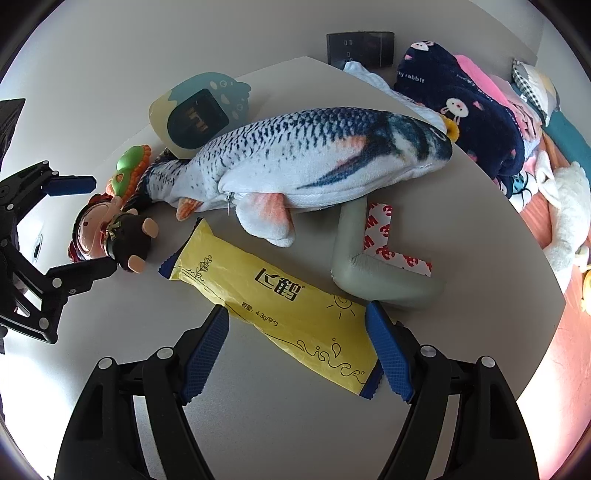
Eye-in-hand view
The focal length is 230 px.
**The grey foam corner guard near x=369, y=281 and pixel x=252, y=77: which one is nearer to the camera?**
grey foam corner guard near x=369, y=281

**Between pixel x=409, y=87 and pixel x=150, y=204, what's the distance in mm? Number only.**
461

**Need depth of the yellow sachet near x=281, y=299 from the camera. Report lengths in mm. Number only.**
115

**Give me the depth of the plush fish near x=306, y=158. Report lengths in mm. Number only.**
101

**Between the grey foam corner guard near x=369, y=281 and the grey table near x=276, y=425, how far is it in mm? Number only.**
99

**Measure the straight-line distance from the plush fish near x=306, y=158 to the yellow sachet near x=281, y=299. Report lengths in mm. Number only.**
71

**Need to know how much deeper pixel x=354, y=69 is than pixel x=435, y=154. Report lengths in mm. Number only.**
207

